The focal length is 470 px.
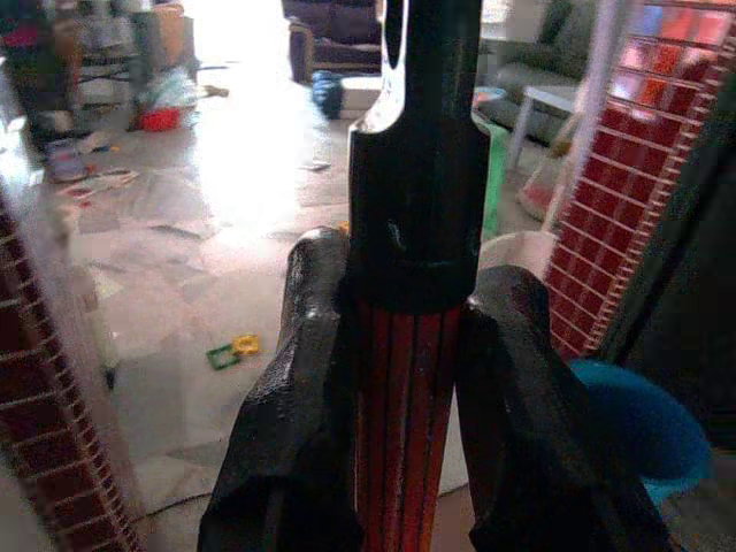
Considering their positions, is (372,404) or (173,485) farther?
(173,485)

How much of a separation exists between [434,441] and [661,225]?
0.892 metres

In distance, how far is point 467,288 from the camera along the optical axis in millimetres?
80

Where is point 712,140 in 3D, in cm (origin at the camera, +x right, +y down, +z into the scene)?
(54.4, -21.5, 74.2)

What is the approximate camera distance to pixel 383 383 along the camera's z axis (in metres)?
0.086

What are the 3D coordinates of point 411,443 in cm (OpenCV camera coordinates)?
(0.8, 3.3, 9.3)

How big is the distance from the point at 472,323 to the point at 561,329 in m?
1.033

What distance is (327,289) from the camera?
82 mm

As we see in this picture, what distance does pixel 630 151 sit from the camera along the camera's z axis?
2.705ft

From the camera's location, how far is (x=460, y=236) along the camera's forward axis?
72 millimetres

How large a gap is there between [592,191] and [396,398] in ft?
3.083

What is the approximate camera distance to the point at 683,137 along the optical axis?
0.745 m

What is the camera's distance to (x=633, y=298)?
36.21 inches

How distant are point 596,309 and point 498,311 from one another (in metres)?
0.968

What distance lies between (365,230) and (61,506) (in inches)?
23.65

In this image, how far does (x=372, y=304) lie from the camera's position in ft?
0.257

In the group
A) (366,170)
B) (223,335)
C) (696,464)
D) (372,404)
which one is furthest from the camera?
(223,335)

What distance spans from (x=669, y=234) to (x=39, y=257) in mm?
939

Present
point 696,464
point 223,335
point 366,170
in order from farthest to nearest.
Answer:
point 223,335 > point 696,464 > point 366,170

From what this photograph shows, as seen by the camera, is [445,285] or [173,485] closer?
[445,285]

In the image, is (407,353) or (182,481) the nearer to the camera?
(407,353)

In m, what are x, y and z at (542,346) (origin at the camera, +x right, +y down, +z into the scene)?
(0.027, 0.011, 0.074)

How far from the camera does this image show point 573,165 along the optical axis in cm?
104.9
